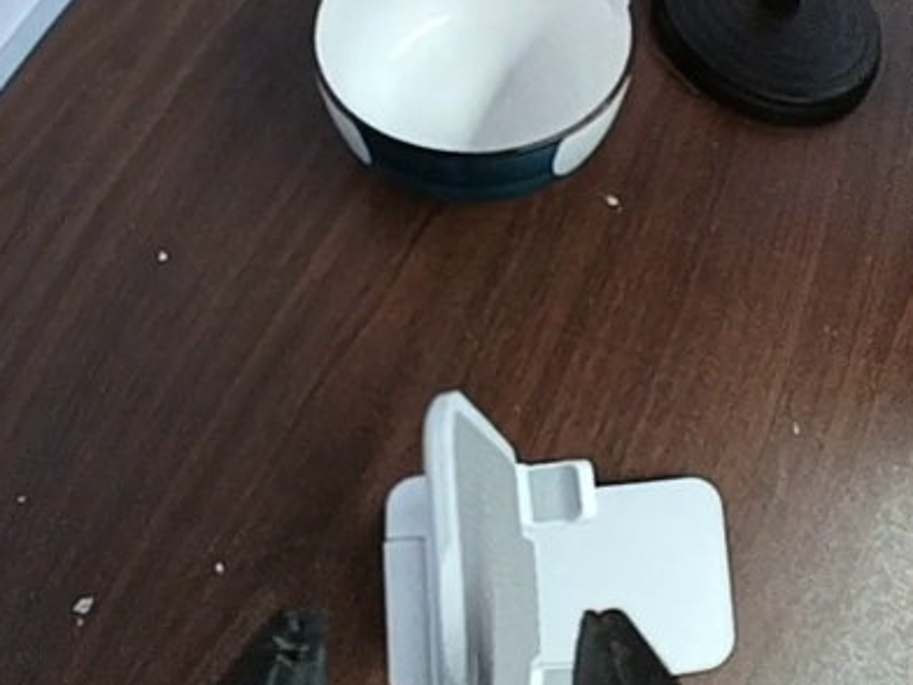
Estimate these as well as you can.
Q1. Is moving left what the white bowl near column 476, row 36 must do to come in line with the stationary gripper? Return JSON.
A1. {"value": true}

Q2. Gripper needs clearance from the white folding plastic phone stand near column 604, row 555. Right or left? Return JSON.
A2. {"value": "left"}

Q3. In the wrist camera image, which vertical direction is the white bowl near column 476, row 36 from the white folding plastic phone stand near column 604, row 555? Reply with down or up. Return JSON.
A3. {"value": "up"}

